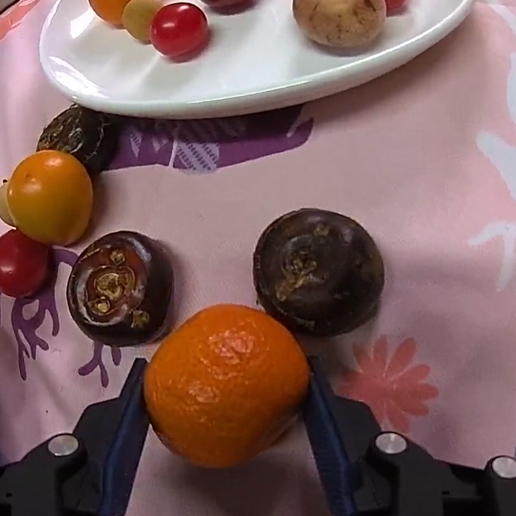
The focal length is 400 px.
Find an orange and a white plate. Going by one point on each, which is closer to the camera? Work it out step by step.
Orange: pixel (225, 383), depth: about 9.5 cm
White plate: pixel (258, 62), depth: about 17.3 cm
Comparison: 9.5 < 17.3
Answer: orange
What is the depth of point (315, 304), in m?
0.12
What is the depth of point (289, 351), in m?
0.10
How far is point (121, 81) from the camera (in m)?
0.19
